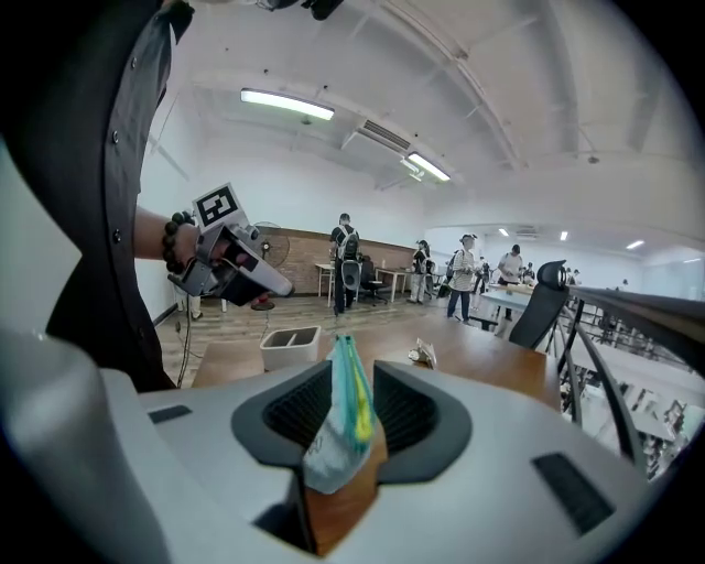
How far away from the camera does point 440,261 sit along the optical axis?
5.038m

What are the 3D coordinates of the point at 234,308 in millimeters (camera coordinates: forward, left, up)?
(2431, 1989, -527)

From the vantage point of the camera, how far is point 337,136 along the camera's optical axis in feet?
8.113

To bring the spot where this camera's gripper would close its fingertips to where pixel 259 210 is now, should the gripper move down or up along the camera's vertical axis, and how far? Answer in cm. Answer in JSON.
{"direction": "up", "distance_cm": 132.2}

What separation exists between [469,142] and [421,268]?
2.853m

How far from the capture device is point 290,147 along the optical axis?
2.709 m

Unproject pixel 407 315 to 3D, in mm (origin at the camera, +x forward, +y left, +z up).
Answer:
(3034, -1053, -723)

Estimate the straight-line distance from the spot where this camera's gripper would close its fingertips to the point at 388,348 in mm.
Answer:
423

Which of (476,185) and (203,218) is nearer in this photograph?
(203,218)

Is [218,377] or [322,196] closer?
[218,377]

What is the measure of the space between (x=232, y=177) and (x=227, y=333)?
271.0cm

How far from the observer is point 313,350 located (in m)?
0.320

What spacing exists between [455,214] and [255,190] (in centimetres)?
466.4

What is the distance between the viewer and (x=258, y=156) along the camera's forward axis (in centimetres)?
250.4

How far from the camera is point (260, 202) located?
275.6 centimetres

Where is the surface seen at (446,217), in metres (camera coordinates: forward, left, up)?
(3.990, -2.567, 1.635)

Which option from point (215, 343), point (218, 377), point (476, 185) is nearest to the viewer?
point (218, 377)

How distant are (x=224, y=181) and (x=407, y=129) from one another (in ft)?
11.238

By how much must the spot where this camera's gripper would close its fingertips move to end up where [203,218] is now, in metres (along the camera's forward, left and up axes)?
(0.063, 0.190, 0.132)

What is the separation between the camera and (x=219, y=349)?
0.348 m

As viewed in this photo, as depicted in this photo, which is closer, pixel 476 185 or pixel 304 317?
pixel 304 317

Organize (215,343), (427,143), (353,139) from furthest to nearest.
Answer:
(427,143) → (353,139) → (215,343)

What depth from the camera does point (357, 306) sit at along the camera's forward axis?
328.8 cm

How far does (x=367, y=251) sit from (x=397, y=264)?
3.523 ft

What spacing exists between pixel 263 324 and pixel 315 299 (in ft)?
4.891

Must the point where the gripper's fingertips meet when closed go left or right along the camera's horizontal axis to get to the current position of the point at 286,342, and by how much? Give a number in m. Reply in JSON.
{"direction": "left", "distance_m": 0.157}

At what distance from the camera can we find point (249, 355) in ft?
1.181
